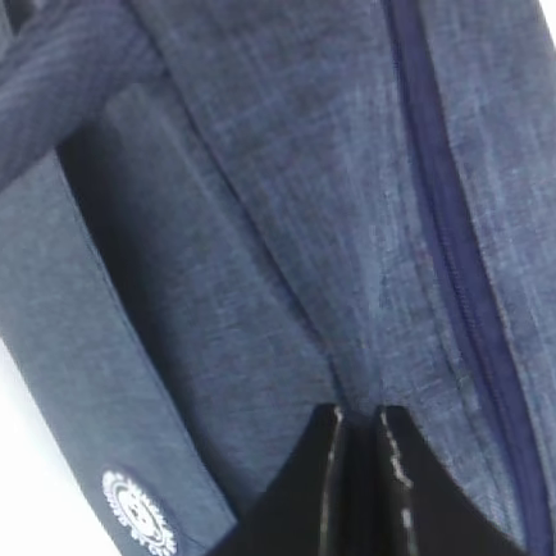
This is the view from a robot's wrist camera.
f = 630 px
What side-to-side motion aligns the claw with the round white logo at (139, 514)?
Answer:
left 65 millimetres
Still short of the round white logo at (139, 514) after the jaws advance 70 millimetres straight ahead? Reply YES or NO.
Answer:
NO
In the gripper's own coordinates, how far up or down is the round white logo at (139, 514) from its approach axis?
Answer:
down 57 millimetres
